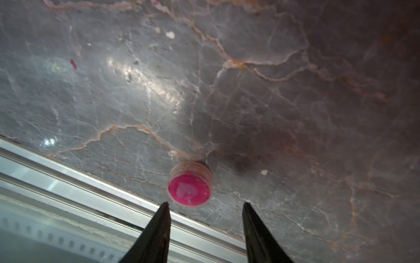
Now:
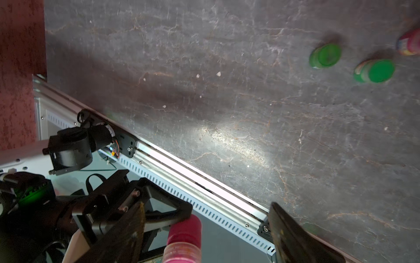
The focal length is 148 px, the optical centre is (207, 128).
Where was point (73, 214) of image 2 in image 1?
moved
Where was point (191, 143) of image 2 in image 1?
[39, 83]
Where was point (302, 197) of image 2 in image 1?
[380, 241]
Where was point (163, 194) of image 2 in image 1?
moved
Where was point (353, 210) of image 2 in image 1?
out of view
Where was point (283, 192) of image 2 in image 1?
[339, 233]
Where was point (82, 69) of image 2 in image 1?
out of view
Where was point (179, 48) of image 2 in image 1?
out of view
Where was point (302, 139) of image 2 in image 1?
out of view
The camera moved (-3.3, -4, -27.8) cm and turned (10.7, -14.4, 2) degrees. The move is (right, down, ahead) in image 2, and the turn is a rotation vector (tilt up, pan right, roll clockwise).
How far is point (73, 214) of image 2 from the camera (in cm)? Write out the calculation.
In image 1: it moved, so can't triangulate
Depth by eye: about 13.6 cm
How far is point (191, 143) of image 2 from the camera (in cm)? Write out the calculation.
In image 1: (39, 83)
Lens distortion: small
Corrected for the turn = (39, 83) rotated by (-10.7, 14.4, -2) degrees = (109, 122)
Disparity in x = 109 - 191 = -82 px
Pixels from centre = 109 - 207 = -98 px
Depth = (focal length * move right - pixels from centre * move ahead) / disparity = (148 * (-3.3) - (-98) * (-27.8)) / (-82) = (-488.4 - 2724.4) / (-82) = -3212.8 / (-82) = 39.2 cm
